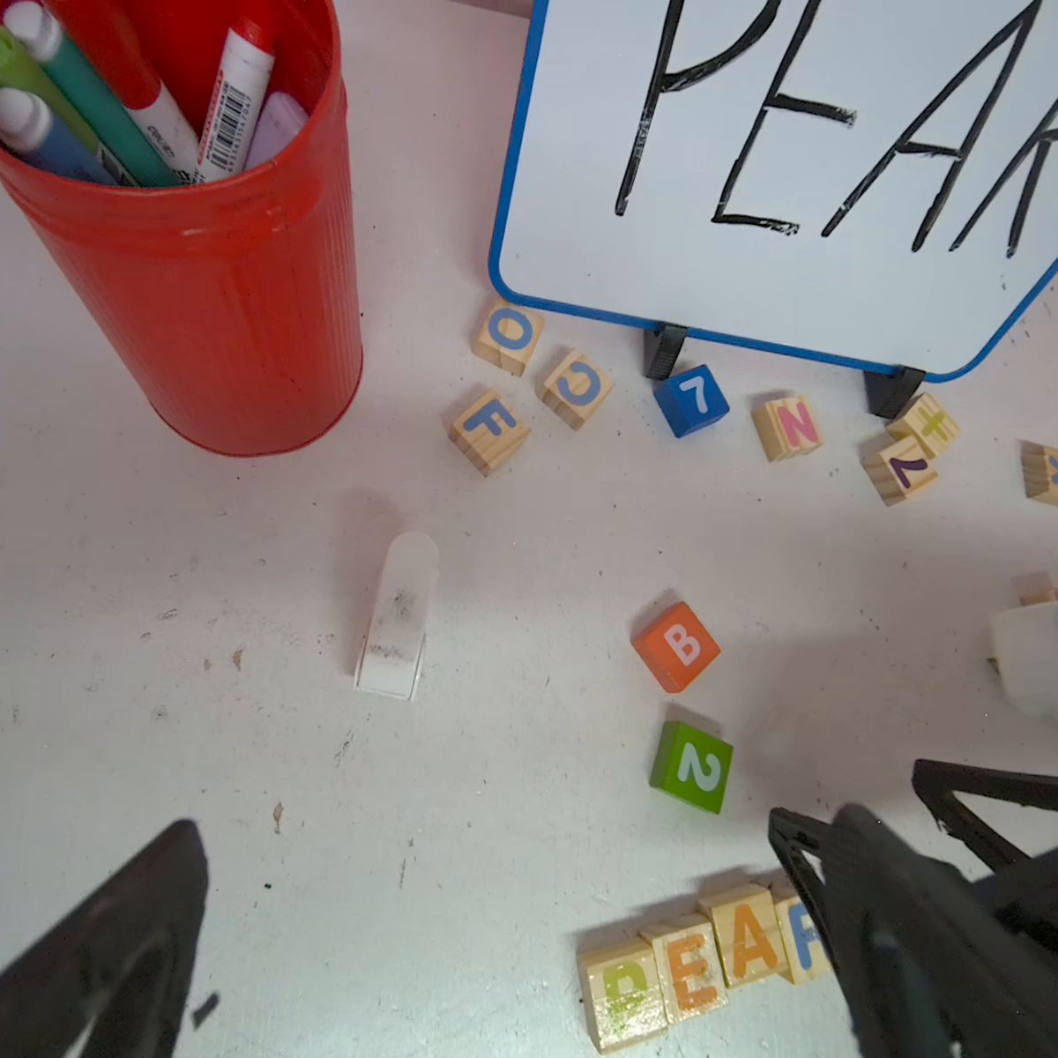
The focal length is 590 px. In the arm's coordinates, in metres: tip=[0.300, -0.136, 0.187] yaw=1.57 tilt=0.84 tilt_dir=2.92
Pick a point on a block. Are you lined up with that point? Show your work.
Block: at (690, 769)
Going straight down, the gripper lands at: (395, 787)
Offset right in the image ≈ 0.131 m
Offset up in the image ≈ 0.005 m
Image right, in the arm's axes = (cos(yaw), sin(yaw)) = (cos(1.57), sin(1.57)) = (0.001, 1.000)
Image up, in the arm's axes = (-sin(yaw), cos(yaw)) = (-1.000, 0.001)
Move = offset right · image right + offset up · image up = 0.131 · (0.001, 1.000) + 0.005 · (-1.000, 0.001) = (-0.005, 0.131) m
Target = tip + move = (0.300, -0.136) + (-0.005, 0.131) = (0.295, -0.005) m
Length of the move = √((-0.005)² + 0.131²) = 0.131 m
Lined up (within 0.02 m)? 0.131 ≥ 0.02, so no
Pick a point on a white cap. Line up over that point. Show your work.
White cap: at (20, 115)
Going straight down, the gripper lands at: (395, 787)
Offset right in the image ≈ -0.122 m
Offset up in the image ≈ 0.168 m
Image right, in the arm's axes = (cos(yaw), sin(yaw)) = (cos(1.57), sin(1.57)) = (0.001, 1.000)
Image up, in the arm's axes = (-sin(yaw), cos(yaw)) = (-1.000, 0.001)
Move = offset right · image right + offset up · image up = -0.122 · (0.001, 1.000) + 0.168 · (-1.000, 0.001) = (-0.168, -0.122) m
Target = tip + move = (0.300, -0.136) + (-0.168, -0.122) = (0.132, -0.258) m
Length of the move = √((-0.168)² + (-0.122)²) = 0.208 m
Lined up before moving (within 0.02 m)? 0.208 ≥ 0.02, so no
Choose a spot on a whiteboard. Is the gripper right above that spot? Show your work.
Whiteboard: at (1002, 112)
Going straight down, the gripper lands at: (395, 787)
Offset right in the image ≈ 0.246 m
Offset up in the image ≈ 0.267 m
Image right, in the arm's axes = (cos(yaw), sin(yaw)) = (cos(1.57), sin(1.57)) = (0.001, 1.000)
Image up, in the arm's axes = (-sin(yaw), cos(yaw)) = (-1.000, 0.001)
Move = offset right · image right + offset up · image up = 0.246 · (0.001, 1.000) + 0.267 · (-1.000, 0.001) = (-0.267, 0.246) m
Target = tip + move = (0.300, -0.136) + (-0.267, 0.246) = (0.033, 0.110) m
Length of the move = √((-0.267)² + 0.246²) = 0.363 m
Lined up (within 0.02 m)? 0.363 ≥ 0.02, so no
